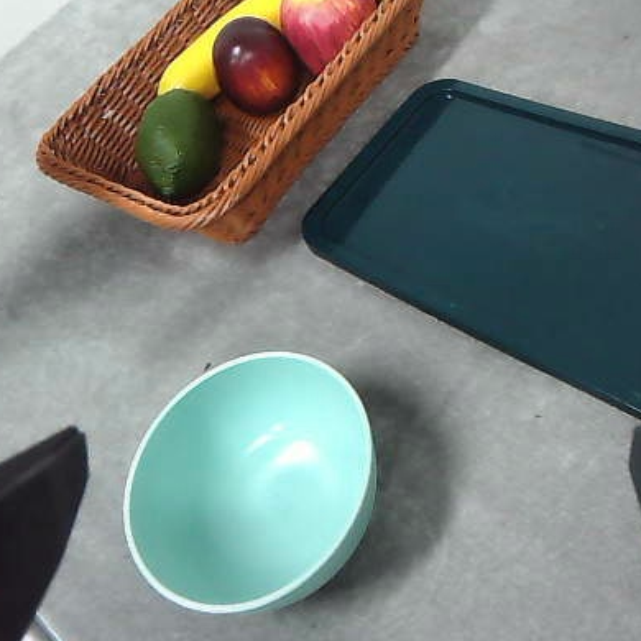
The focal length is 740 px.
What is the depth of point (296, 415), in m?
0.388
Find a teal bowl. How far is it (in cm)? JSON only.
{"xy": [249, 503], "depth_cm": 38.2}
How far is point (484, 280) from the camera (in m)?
0.419
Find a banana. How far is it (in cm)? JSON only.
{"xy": [189, 71], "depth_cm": 55.4}
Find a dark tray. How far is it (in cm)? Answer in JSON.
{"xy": [620, 257], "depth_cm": 40.0}
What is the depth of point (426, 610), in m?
0.331
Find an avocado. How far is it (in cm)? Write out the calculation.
Location: (178, 137)
Endpoints: (135, 144), (221, 144)
Span in pixels = 221 - 135 = 86 px
Actual span: about 5.8 cm
Distance = focal length * actual span / span in pixels = 740 * 5.8 / 86 = 49.9 cm
